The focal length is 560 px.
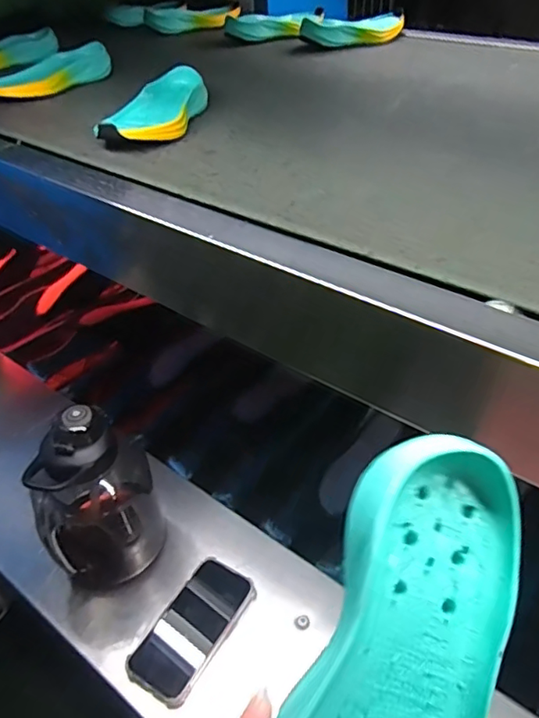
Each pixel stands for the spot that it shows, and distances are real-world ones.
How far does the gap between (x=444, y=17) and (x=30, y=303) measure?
1461 millimetres

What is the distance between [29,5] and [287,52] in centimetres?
44.0

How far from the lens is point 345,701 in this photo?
0.217 m

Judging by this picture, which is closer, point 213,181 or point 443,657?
point 443,657

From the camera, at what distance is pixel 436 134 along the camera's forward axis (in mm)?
639

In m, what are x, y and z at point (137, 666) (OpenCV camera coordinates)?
(-0.142, 0.333, 0.604)

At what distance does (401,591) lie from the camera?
233mm

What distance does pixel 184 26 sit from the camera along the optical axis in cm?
112.6

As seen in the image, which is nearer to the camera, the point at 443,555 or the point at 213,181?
the point at 443,555

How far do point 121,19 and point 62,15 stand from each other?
12.0 cm

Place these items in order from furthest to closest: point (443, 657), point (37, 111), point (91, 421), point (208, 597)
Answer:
point (37, 111) → point (208, 597) → point (91, 421) → point (443, 657)

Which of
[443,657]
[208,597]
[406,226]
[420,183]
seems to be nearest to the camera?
[443,657]

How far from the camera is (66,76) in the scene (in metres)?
0.839

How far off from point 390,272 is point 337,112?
388 mm

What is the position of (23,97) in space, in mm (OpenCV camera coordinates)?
(-350, -373, 807)

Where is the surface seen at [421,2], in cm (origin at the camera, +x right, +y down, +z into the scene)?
(45.9, -107.7, 168.8)

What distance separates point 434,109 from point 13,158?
506 millimetres

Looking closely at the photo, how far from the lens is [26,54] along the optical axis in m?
0.969

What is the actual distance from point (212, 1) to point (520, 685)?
141.9cm

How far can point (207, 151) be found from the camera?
62.3cm

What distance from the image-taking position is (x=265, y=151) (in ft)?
2.013

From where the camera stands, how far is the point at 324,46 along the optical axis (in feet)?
3.131
